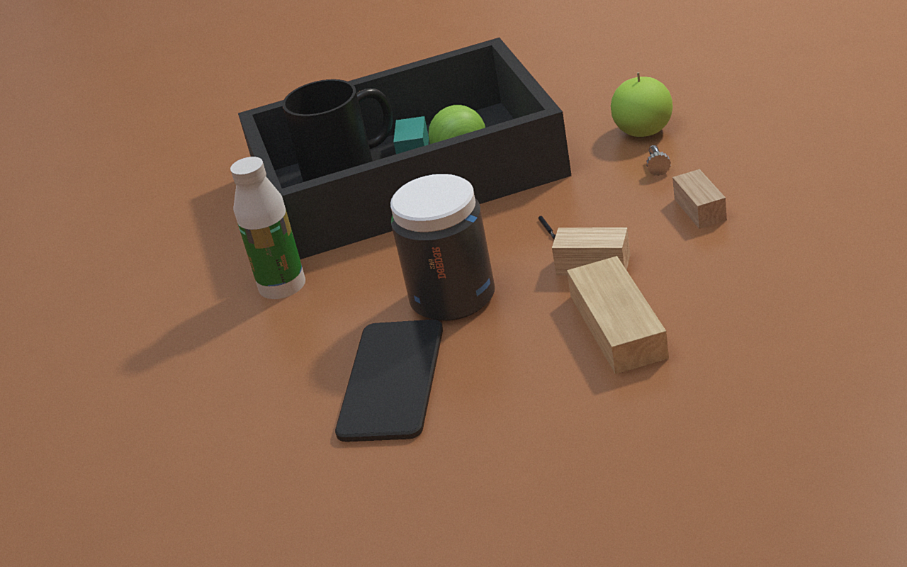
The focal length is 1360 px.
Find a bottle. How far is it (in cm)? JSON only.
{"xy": [266, 231], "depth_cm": 125.6}
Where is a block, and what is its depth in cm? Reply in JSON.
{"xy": [699, 198], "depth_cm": 127.0}
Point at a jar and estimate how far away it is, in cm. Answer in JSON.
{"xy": [442, 247], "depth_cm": 117.2}
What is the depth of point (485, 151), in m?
1.346
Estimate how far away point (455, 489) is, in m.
1.047
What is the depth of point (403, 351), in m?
1.186
